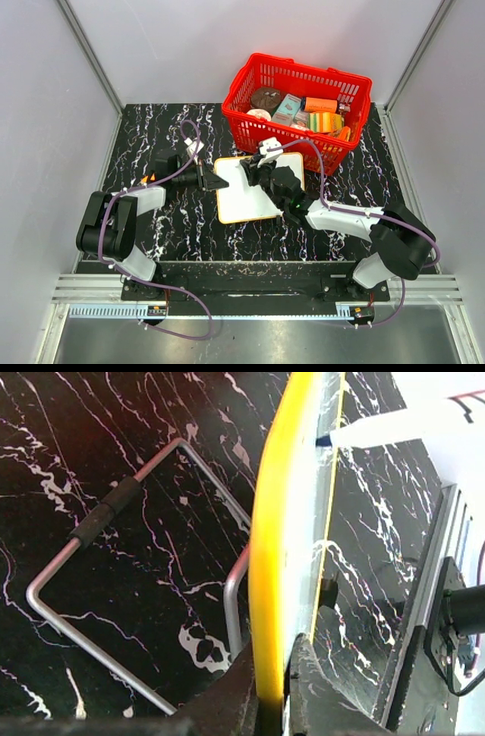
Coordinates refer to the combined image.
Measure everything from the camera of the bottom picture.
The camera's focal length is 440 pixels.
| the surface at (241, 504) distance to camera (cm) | 33.3 |
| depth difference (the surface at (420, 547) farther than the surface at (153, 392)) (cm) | 27.4 |
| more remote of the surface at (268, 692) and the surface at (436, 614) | surface at (436, 614) |
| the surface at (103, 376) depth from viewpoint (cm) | 27.4 |
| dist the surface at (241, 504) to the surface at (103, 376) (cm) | 12.1 |
